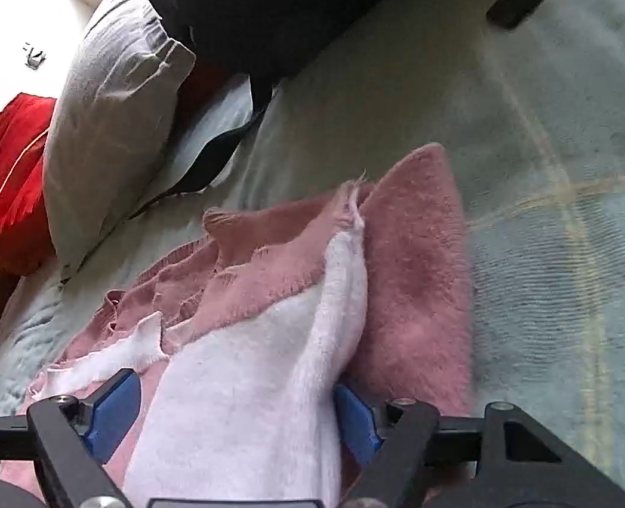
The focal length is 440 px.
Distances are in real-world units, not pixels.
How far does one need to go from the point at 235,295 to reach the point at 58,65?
2220 millimetres

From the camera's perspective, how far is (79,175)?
54.4cm

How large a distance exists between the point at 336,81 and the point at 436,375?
24.6 centimetres

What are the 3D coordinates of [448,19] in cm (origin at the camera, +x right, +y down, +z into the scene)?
(9.2, -14.8, 24.8)

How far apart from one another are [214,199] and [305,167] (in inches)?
4.59

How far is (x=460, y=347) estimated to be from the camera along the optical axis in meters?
0.129

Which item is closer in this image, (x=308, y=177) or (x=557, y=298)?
(x=557, y=298)

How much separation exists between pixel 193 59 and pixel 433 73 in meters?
0.288

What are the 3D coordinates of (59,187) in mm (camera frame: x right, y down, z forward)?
(-374, -105, 583)

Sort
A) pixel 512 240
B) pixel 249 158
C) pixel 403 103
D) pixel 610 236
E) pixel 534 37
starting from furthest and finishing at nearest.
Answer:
pixel 249 158
pixel 403 103
pixel 534 37
pixel 512 240
pixel 610 236

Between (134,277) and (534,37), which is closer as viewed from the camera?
(534,37)

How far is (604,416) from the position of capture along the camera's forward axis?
98 millimetres

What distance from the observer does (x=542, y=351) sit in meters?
0.122

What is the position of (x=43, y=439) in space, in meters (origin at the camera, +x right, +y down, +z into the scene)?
(-0.049, 0.034, 0.066)

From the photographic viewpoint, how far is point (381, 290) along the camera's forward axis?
157 millimetres

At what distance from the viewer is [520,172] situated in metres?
0.160

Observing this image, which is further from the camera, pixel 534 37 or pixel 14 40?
pixel 14 40

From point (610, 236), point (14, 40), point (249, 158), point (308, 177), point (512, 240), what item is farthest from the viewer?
point (14, 40)

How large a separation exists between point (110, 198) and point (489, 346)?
531 millimetres

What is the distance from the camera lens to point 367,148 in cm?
24.2

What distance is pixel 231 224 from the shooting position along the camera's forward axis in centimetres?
27.7

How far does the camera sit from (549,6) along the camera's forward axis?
7.48 inches

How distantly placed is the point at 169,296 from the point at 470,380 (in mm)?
243
